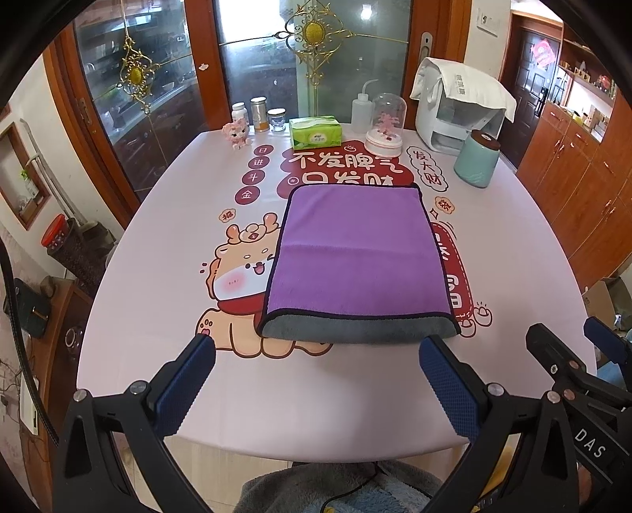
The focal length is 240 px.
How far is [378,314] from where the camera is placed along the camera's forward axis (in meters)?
0.34

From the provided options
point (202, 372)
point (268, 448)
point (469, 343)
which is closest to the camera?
point (202, 372)

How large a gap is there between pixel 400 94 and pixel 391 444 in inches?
36.92

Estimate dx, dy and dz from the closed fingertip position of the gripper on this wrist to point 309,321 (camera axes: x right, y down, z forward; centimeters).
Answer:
(-0.5, 3.8, 19.2)

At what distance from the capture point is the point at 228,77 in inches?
23.38

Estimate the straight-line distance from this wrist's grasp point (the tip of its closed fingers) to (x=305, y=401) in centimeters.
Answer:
20.2

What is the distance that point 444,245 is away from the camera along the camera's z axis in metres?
0.41

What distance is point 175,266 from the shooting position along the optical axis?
39.8 cm

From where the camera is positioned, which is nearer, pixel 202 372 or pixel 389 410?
pixel 202 372

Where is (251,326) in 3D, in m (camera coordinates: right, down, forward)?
(-0.090, 0.086, 0.336)

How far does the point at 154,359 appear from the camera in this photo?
301 millimetres

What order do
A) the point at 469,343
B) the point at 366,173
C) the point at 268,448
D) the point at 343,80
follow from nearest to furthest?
the point at 268,448 → the point at 469,343 → the point at 366,173 → the point at 343,80

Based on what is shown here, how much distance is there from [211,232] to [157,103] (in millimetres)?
757

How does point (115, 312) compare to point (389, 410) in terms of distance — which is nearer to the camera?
point (389, 410)

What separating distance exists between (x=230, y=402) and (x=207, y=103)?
880 millimetres

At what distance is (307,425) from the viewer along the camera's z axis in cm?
26.1

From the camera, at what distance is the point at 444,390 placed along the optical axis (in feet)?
0.27

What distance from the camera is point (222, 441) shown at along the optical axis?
24.3 centimetres

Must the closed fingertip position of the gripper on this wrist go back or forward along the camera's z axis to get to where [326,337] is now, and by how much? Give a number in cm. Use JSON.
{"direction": "forward", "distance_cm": 18.6}

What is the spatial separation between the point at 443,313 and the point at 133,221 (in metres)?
0.69

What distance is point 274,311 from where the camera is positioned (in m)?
0.32

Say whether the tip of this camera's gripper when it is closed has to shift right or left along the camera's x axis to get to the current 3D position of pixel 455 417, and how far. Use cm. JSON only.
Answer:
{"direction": "right", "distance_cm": 5.5}

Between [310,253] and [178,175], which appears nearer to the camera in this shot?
[310,253]

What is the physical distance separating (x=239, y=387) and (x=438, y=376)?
275mm

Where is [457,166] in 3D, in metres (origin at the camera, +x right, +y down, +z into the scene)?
(0.394, -0.276, 0.541)

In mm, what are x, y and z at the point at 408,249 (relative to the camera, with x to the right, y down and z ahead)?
(166, -31, 405)

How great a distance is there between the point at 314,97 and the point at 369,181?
1.415 ft
